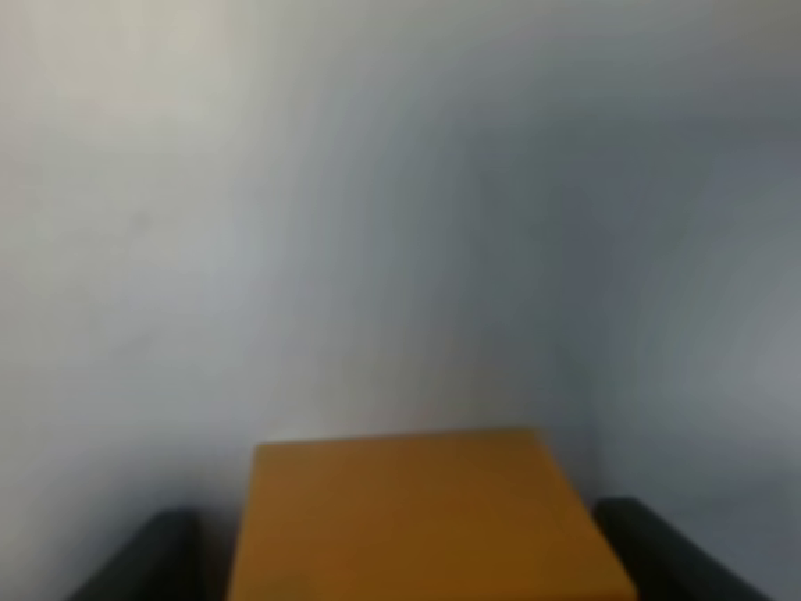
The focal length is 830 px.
Starting from the current fingertip position, how should the arm move in the gripper frame to reach the orange block in inches? Round it.
0 inches right / 1 inch up / 1 inch back
